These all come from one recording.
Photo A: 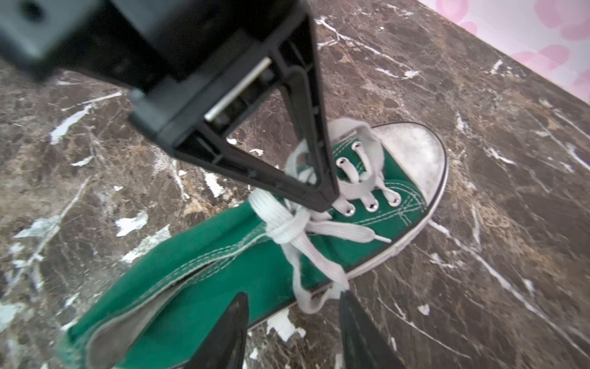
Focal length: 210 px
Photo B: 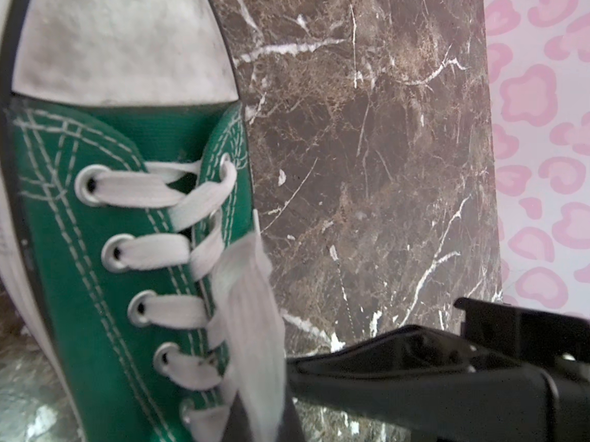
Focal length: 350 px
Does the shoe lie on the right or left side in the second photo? left
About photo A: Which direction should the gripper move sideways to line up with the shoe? left
